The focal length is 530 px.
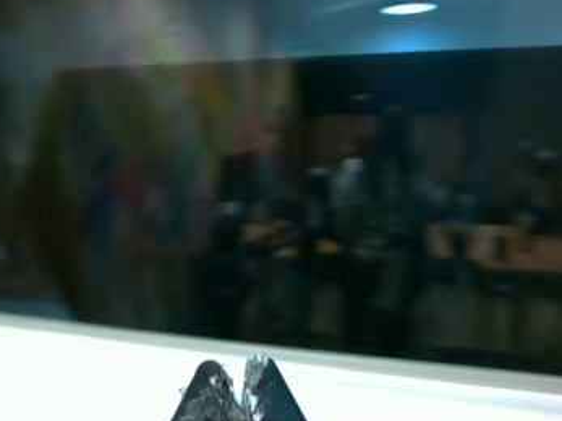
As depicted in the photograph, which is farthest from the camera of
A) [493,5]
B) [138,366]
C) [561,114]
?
[138,366]

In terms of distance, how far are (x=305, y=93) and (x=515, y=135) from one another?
283 mm

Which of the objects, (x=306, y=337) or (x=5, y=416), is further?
(x=5, y=416)

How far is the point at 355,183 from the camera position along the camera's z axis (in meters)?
0.78

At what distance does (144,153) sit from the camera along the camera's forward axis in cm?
82.2

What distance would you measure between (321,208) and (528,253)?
28.6 centimetres

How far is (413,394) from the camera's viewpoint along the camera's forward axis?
0.74 meters

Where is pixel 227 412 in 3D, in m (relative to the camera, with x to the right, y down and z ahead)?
(-0.007, 0.027, 0.070)

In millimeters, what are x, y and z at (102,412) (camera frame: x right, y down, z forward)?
(-298, 338, 851)

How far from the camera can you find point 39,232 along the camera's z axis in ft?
2.94

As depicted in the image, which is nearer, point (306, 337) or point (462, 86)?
point (462, 86)

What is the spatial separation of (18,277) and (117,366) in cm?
27.3

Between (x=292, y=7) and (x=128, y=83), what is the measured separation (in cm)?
27.6

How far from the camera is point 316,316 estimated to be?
2.716ft

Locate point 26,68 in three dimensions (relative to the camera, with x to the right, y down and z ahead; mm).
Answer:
(-414, -231, 817)

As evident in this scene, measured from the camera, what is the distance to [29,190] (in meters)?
0.88

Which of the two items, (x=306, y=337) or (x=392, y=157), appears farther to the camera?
(x=306, y=337)

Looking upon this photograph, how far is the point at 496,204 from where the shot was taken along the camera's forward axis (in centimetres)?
74.3

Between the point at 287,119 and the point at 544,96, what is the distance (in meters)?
0.33

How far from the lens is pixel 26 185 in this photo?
0.88 m

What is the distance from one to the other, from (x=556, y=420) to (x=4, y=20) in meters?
0.99

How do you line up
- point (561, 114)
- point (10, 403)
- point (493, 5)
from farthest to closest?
point (10, 403)
point (561, 114)
point (493, 5)

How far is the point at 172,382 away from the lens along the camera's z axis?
32.01 inches
